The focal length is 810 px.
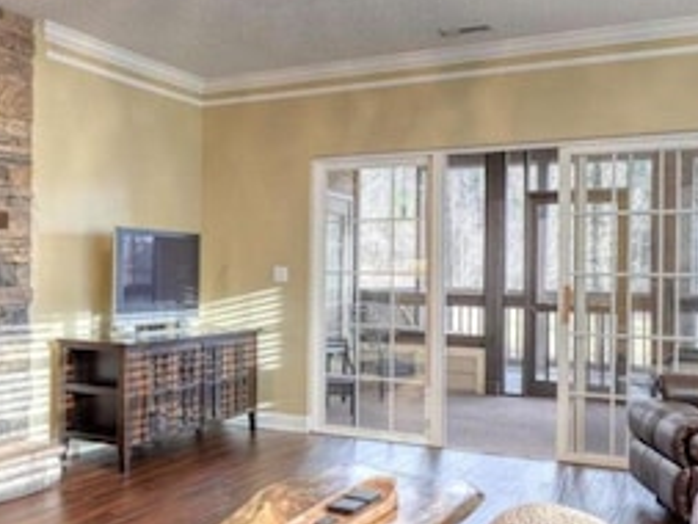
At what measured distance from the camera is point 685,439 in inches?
151

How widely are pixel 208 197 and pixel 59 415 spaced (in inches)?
88.1

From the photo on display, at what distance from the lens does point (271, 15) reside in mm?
4796

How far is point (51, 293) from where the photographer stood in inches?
196

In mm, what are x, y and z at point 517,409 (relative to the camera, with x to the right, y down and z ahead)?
(1496, 1352, 7582)

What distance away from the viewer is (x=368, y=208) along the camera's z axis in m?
6.06

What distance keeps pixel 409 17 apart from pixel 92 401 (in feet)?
10.0

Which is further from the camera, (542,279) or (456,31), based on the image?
(542,279)

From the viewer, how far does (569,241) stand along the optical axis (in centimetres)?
539

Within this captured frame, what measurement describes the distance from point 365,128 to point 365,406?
205cm

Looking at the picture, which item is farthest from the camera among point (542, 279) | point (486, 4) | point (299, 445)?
point (542, 279)

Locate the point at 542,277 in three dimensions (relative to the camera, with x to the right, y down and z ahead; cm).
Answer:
(193, 16, 856)

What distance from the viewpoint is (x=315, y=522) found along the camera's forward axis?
8.07ft

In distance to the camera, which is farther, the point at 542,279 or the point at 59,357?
the point at 542,279

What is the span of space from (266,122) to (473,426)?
2943 mm

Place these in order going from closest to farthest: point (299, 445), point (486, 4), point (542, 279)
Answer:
point (486, 4), point (299, 445), point (542, 279)

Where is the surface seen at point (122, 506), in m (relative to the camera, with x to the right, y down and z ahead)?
(-1.18, 1.26, 4.06)

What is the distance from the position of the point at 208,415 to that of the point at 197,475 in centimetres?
82

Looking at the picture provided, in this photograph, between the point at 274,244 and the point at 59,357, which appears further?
the point at 274,244

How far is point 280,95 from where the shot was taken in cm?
622

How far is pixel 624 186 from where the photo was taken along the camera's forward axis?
17.5 ft

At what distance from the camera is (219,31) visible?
16.7ft

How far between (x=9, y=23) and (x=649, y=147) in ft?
13.0
